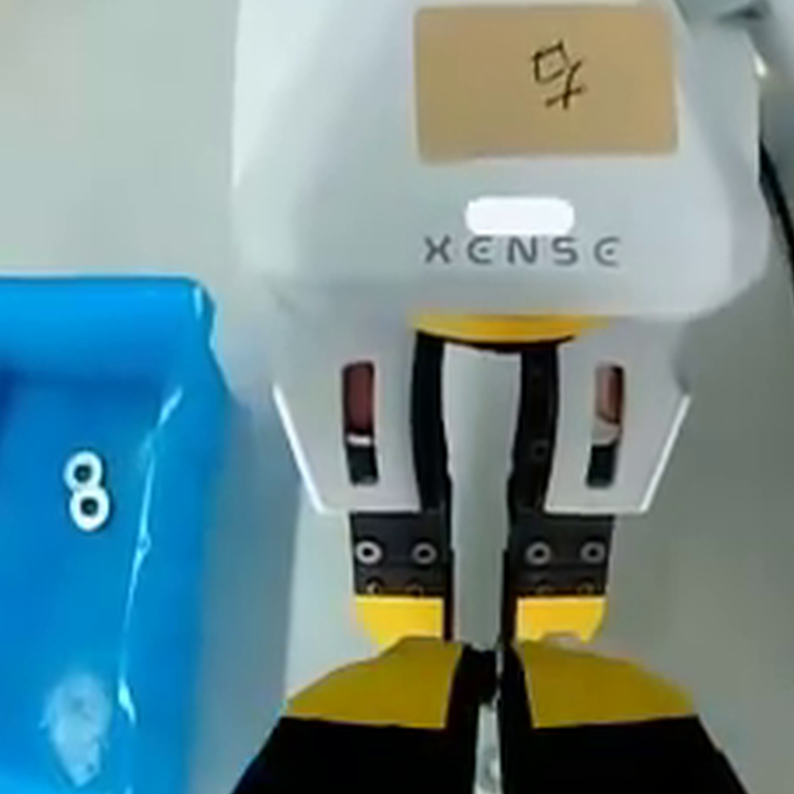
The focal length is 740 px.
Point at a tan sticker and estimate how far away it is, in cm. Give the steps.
Pixel: (512, 78)
Opposite edges: (419, 83), (674, 74)
Span in the image = √((674 - 419)² + (83 - 74)²) = 255 px
True span ≈ 2.5 cm
Depth = focal length · true span / span in the image = 740 · 2.5 / 255 = 7.3 cm
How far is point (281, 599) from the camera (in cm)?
20.9
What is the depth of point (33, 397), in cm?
23.9
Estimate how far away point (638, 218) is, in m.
0.072
